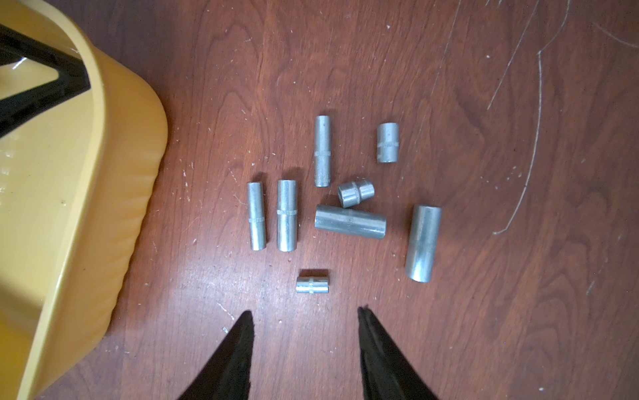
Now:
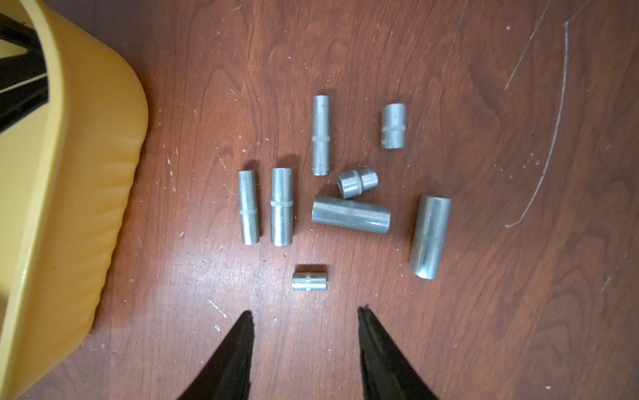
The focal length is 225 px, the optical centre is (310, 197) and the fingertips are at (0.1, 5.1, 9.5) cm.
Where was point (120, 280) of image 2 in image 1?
[135, 284]
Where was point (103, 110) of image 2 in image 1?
[132, 132]
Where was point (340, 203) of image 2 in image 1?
[340, 211]
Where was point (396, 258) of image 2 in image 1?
[392, 263]
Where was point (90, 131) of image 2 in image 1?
[121, 150]
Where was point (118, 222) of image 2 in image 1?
[137, 229]
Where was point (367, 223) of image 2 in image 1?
[365, 230]
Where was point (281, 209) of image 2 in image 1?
[286, 217]
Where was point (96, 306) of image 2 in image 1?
[113, 308]
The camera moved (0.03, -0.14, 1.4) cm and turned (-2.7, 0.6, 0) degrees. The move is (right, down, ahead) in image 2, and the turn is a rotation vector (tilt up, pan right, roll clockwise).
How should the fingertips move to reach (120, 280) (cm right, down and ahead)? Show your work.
Same point in image 1: (135, 284)
Lens distortion: small
With the camera's turn undone = (135, 284) rotated by (2.7, -0.6, 0) degrees = (134, 273)
Shift in x = 134 − 120 = 14 px
Pixels from centre = 134 − 310 = -176 px
Depth = (focal length × move right − pixels from centre × move ahead) / shift = (225 × 0.03 − (-176) × 1.4) / 14 = (6.75 − (-246.4)) / 14 = 253.15 / 14 = 18.1 cm
Right of the camera ≈ -15.4 cm
Down from the camera ≈ 6.3 cm
From the fingertips = (right, down, depth) − fingertips = (-15.4, 6.3, 18.1) − (0.1, 5.1, 9.5) = (-15.5, 1.2, 8.6) cm
If I closed now, would that point be between the fingertips? no
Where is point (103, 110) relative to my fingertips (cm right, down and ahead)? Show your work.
Same point in image 1: (132, 132)
Lens distortion: small
With the camera's turn undone = (132, 132) rotated by (2.7, -0.6, 0) degrees = (125, 120)
Shift in x = 125 − 103 = 22 px
Pixels from centre = 125 − 310 = -185 px
Depth = (focal length × move right − pixels from centre × move ahead) / shift = (225 × 0.03 − (-185) × 1.4) / 22 = (6.75 − (-259)) / 22 = 265.75 / 22 = 12.1 cm
Right of the camera ≈ -11.2 cm
Down from the camera ≈ -4.4 cm
From the fingertips = (right, down, depth) − fingertips = (-11.2, -4.4, 12.1) − (0.1, 5.1, 9.5) = (-11.3, -9.5, 2.6) cm
If I closed now, would that point be between the fingertips? no
